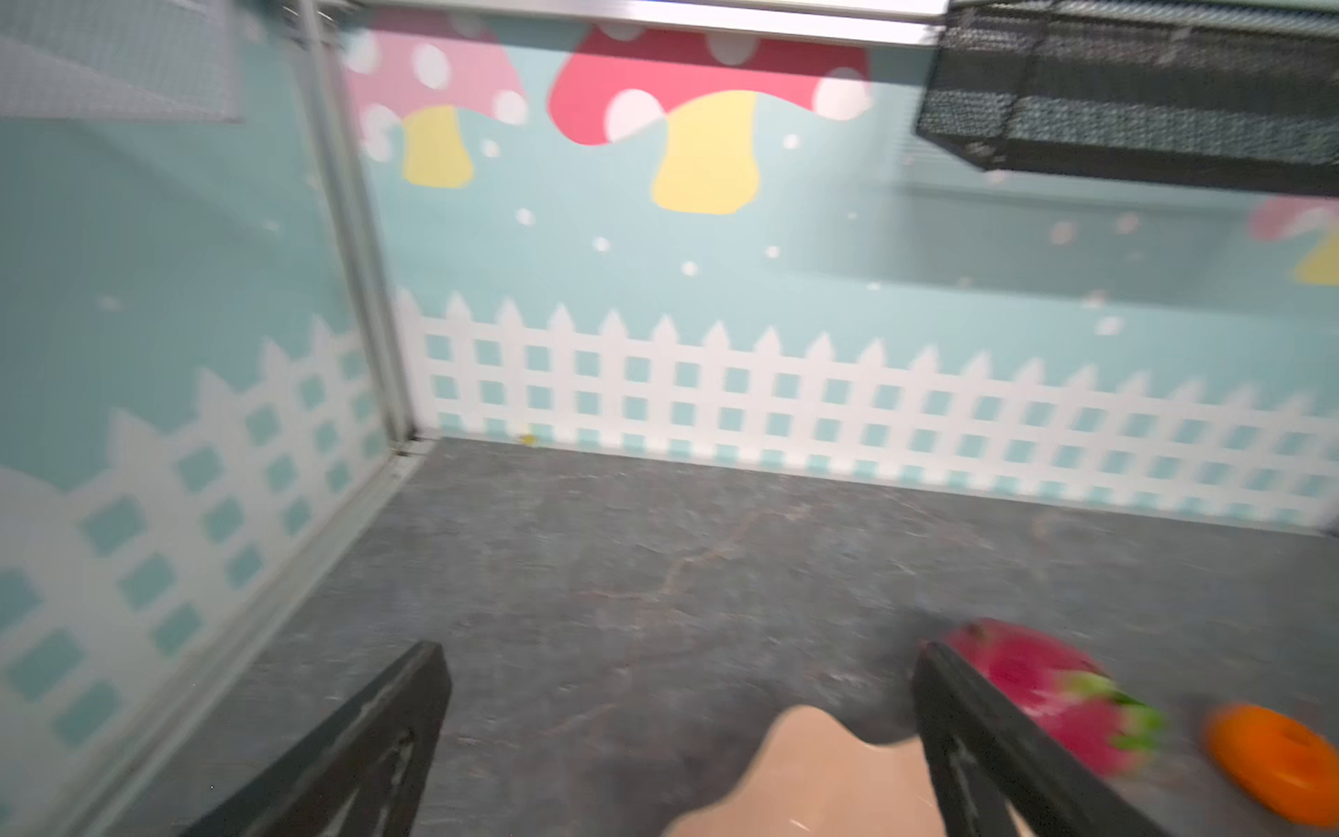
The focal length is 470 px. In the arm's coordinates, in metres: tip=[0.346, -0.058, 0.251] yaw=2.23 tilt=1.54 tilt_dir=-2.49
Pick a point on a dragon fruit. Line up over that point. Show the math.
Dragon fruit: pixel (1053, 681)
Where the gripper would land: below the image
Gap right in the image ~ 0.237 m
Gap up in the image ~ 0.108 m
Image right, in the arm's axes = (cos(yaw), sin(yaw)) = (cos(2.23), sin(2.23)) = (-0.612, 0.790)
Image up, in the arm's axes = (-sin(yaw), cos(yaw)) = (-0.790, -0.612)
Move = gap right * image right + gap up * image up = 0.237 * (-0.612, 0.790) + 0.108 * (-0.790, -0.612) = (-0.230, 0.121) m
New position = tip + move = (0.346, -0.058) + (-0.230, 0.121) = (0.116, 0.063) m
Distance to move = sqrt((-0.230)**2 + 0.121**2) = 0.260 m
Lined up to begin with (within 0.02 m)? 0.260 >= 0.02, so no
